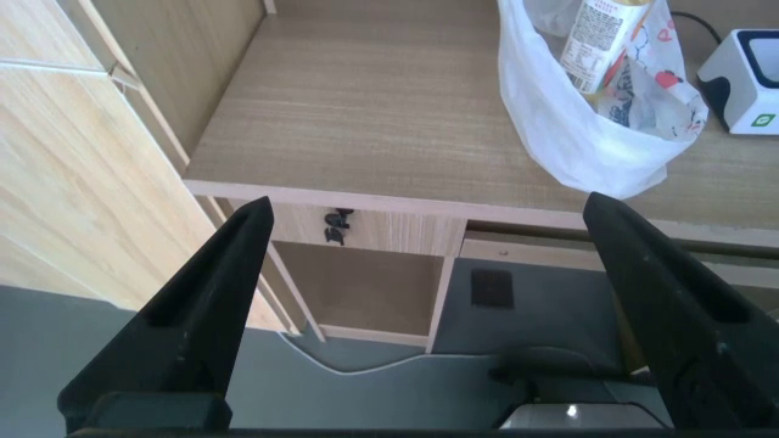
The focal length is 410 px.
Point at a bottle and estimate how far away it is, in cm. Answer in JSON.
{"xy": [610, 18], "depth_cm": 41.2}
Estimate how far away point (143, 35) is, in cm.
38.9
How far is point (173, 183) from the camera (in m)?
0.499
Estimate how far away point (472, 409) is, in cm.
98.7
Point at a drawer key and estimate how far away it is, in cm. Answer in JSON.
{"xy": [334, 218], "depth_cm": 46.5}
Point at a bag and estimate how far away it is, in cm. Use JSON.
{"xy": [606, 150], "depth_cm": 35.1}
